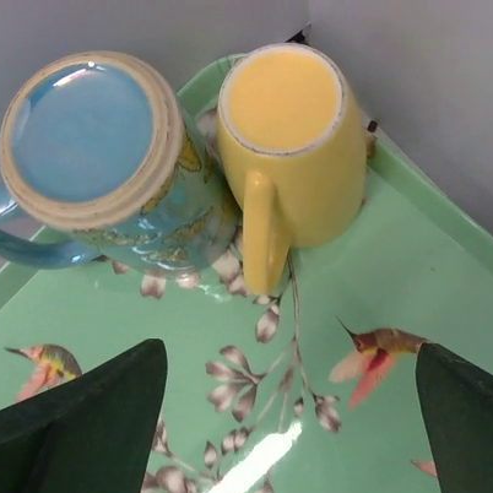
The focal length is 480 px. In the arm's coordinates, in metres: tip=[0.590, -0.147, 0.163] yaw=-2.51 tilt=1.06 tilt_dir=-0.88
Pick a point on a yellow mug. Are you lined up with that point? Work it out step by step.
Yellow mug: at (285, 135)
Going straight down, the gripper lands at: (320, 369)
Offset right in the image ≈ -0.008 m
Offset up in the image ≈ 0.095 m
Image right, in the arm's axes = (cos(yaw), sin(yaw)) = (cos(-2.51), sin(-2.51)) = (-0.807, -0.590)
Image up, in the arm's axes = (-sin(yaw), cos(yaw)) = (0.590, -0.807)
Move = offset right × image right + offset up × image up = -0.008 × (-0.807, -0.590) + 0.095 × (0.590, -0.807) = (0.063, -0.072) m
New position = tip + move = (0.590, -0.147) + (0.063, -0.072) = (0.653, -0.219) m
Distance to move = √(0.063² + (-0.072)²) = 0.096 m
Lined up (within 0.02 m)? 0.096 ≥ 0.02, so no
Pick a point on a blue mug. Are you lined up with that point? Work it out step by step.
Blue mug: at (95, 160)
Going straight down, the gripper lands at: (320, 369)
Offset right in the image ≈ -0.087 m
Offset up in the image ≈ 0.083 m
Image right, in the arm's axes = (cos(yaw), sin(yaw)) = (cos(-2.51), sin(-2.51)) = (-0.807, -0.590)
Image up, in the arm's axes = (-sin(yaw), cos(yaw)) = (0.590, -0.807)
Move = offset right × image right + offset up × image up = -0.087 × (-0.807, -0.590) + 0.083 × (0.590, -0.807) = (0.119, -0.016) m
New position = tip + move = (0.590, -0.147) + (0.119, -0.016) = (0.709, -0.163) m
Distance to move = √(0.119² + (-0.016)²) = 0.120 m
Lined up (within 0.02 m)? 0.120 ≥ 0.02, so no
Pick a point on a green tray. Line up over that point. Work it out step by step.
Green tray: at (475, 319)
Going straight down, the gripper lands at: (320, 369)
Offset right in the image ≈ 0.093 m
Offset up in the image ≈ 0.029 m
Image right, in the arm's axes = (cos(yaw), sin(yaw)) = (cos(-2.51), sin(-2.51)) = (-0.807, -0.590)
Image up, in the arm's axes = (-sin(yaw), cos(yaw)) = (0.590, -0.807)
Move = offset right × image right + offset up × image up = 0.093 × (-0.807, -0.590) + 0.029 × (0.590, -0.807) = (-0.058, -0.078) m
New position = tip + move = (0.590, -0.147) + (-0.058, -0.078) = (0.532, -0.225) m
Distance to move = √((-0.058)² + (-0.078)²) = 0.097 m
Lined up before the move (within 0.02 m)? 0.097 ≥ 0.02, so no
